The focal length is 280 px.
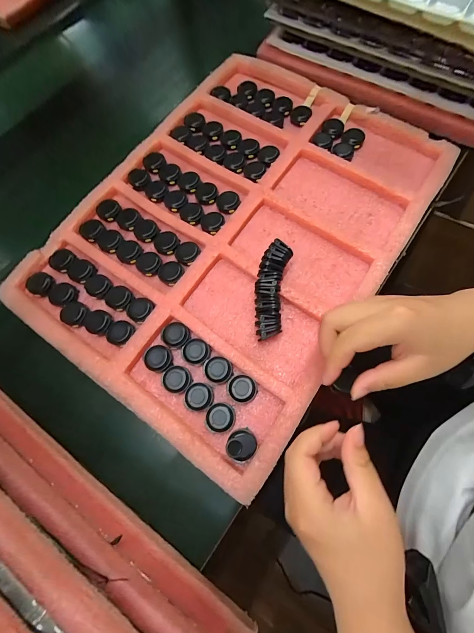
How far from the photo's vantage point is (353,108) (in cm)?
40.4

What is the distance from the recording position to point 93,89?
92.6cm

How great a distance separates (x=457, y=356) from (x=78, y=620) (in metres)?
0.293

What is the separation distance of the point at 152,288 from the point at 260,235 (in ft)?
0.496

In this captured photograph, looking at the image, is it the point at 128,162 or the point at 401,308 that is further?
the point at 128,162

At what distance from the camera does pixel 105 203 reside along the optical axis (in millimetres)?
389

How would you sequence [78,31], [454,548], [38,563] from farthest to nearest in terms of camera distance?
1. [78,31]
2. [454,548]
3. [38,563]

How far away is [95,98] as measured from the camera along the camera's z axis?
36.72 inches

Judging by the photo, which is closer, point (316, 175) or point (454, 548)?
point (454, 548)

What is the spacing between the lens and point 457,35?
0.308 meters

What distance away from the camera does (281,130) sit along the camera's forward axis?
1.326 feet

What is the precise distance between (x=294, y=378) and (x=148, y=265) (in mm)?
219

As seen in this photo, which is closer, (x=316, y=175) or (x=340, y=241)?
(x=340, y=241)

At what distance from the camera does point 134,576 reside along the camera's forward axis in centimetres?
19.6

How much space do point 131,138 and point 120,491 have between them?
114.3cm

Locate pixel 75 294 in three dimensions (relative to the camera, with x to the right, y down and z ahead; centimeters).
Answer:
(-19.5, -2.7, 35.2)

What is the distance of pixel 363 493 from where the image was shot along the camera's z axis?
7.33 inches

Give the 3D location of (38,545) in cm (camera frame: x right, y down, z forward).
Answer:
(-12.0, 13.9, 17.3)

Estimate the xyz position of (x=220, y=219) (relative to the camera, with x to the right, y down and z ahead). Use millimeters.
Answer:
(-20, -123, 367)

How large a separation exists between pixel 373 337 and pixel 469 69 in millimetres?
364

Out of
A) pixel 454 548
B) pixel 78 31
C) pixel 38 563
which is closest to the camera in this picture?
pixel 38 563

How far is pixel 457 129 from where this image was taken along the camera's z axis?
1.269ft

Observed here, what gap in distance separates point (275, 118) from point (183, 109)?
13.5cm
